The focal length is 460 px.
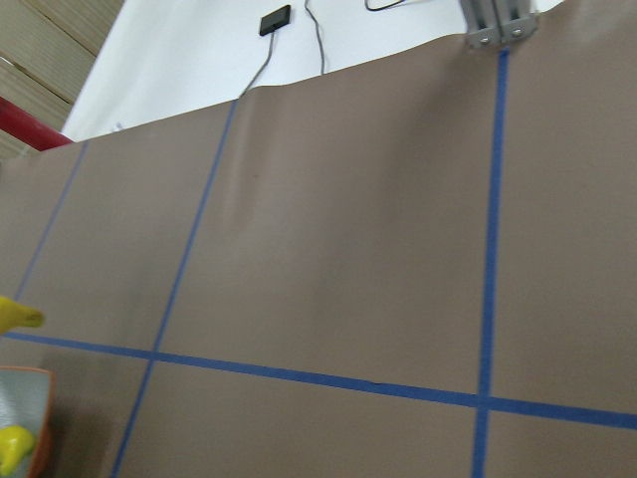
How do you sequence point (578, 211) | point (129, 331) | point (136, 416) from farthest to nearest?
point (129, 331), point (136, 416), point (578, 211)

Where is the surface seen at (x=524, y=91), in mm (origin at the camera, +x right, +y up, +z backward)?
(214, 152, -478)

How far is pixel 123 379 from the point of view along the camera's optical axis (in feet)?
2.178

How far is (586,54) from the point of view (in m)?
0.454

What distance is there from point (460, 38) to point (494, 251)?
0.937ft

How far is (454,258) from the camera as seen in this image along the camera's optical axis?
1.470ft

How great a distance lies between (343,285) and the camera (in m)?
0.511

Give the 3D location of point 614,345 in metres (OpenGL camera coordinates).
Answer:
(0.223, -0.081, -0.344)

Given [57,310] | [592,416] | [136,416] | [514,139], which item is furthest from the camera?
[57,310]

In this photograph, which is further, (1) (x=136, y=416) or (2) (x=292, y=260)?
(1) (x=136, y=416)

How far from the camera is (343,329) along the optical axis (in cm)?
48.8

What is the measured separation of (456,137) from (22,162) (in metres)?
0.974

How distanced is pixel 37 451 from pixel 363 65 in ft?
2.187

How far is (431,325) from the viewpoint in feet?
1.424

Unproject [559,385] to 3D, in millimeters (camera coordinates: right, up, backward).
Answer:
(186, -115, -354)

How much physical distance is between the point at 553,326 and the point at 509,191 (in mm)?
136

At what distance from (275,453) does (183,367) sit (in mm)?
194

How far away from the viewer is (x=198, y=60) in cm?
107.7

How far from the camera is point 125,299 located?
2.468 ft

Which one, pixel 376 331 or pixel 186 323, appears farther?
pixel 186 323

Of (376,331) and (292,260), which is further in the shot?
(292,260)

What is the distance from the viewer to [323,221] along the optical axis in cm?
56.8

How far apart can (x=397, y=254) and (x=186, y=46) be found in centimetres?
91.6
